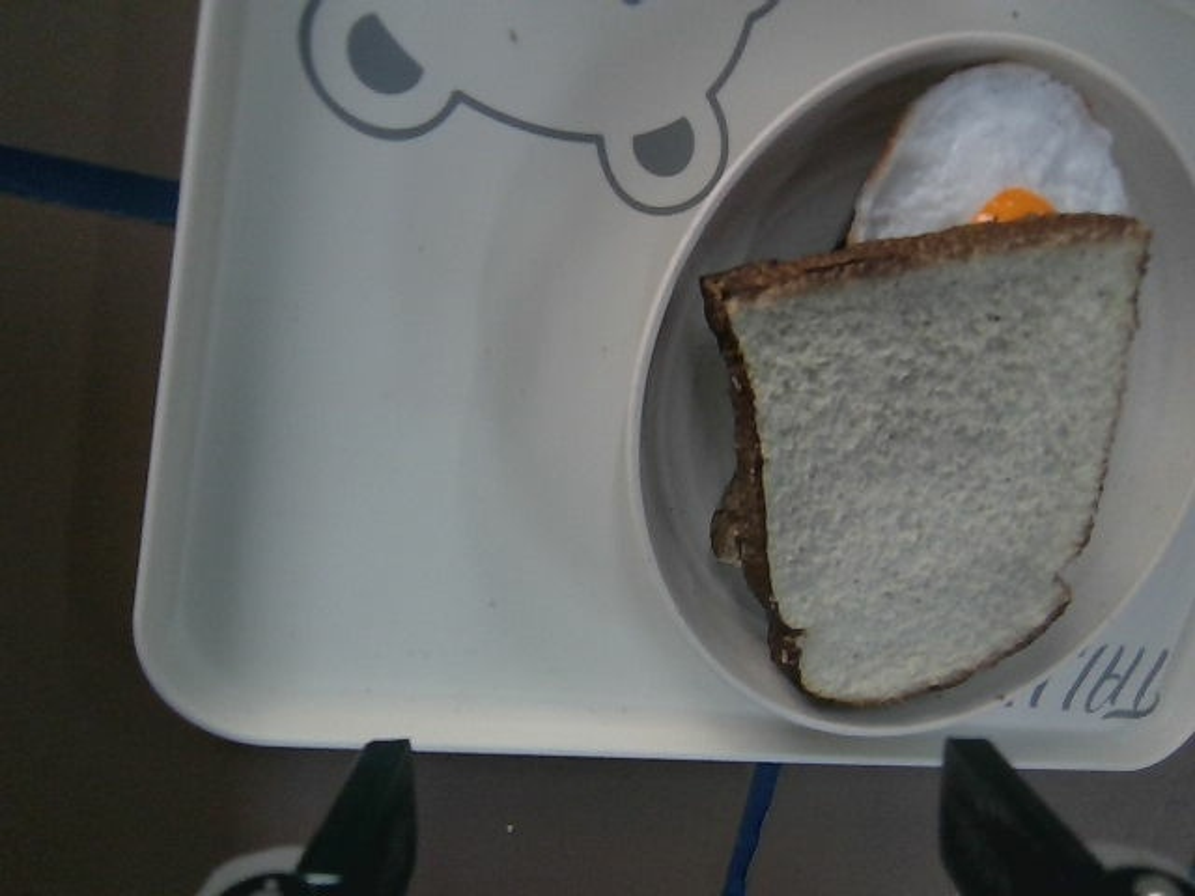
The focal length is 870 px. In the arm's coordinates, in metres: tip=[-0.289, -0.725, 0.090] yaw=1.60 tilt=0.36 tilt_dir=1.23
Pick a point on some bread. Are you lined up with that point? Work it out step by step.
Bread: at (927, 383)
Where the gripper would land: (541, 584)
Gap right in the image ~ 0.091 m
Gap up in the image ~ 0.057 m
Image right, in the arm's axes = (cos(yaw), sin(yaw)) = (cos(1.60), sin(1.60)) = (-0.029, 1.000)
Image up, in the arm's axes = (-sin(yaw), cos(yaw)) = (-1.000, -0.029)
Move = gap right * image right + gap up * image up = 0.091 * (-0.029, 1.000) + 0.057 * (-1.000, -0.029) = (-0.060, 0.089) m
New position = tip + move = (-0.289, -0.725) + (-0.060, 0.089) = (-0.349, -0.636) m
Distance to move = sqrt((-0.060)**2 + 0.089**2) = 0.107 m
Lined up (within 0.02 m)? 0.107 >= 0.02, so no
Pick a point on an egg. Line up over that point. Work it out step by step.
Egg: at (1001, 140)
Where the gripper would land: (541, 584)
Gap right in the image ~ 0.114 m
Gap up in the image ~ 0.116 m
Image right, in the arm's axes = (cos(yaw), sin(yaw)) = (cos(1.60), sin(1.60)) = (-0.029, 1.000)
Image up, in the arm's axes = (-sin(yaw), cos(yaw)) = (-1.000, -0.029)
Move = gap right * image right + gap up * image up = 0.114 * (-0.029, 1.000) + 0.116 * (-1.000, -0.029) = (-0.119, 0.111) m
New position = tip + move = (-0.289, -0.725) + (-0.119, 0.111) = (-0.408, -0.614) m
Distance to move = sqrt((-0.119)**2 + 0.111**2) = 0.163 m
Lined up to begin with (within 0.02 m)? 0.163 >= 0.02, so no
